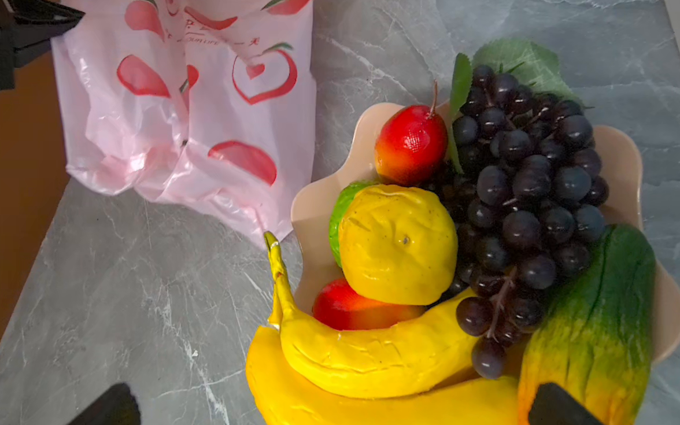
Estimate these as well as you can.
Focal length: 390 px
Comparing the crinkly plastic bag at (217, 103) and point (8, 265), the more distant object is point (8, 265).
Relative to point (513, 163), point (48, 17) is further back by 12.7 cm.
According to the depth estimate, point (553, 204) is 20.4 cm from the camera.
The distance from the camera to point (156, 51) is 37.5 cm.
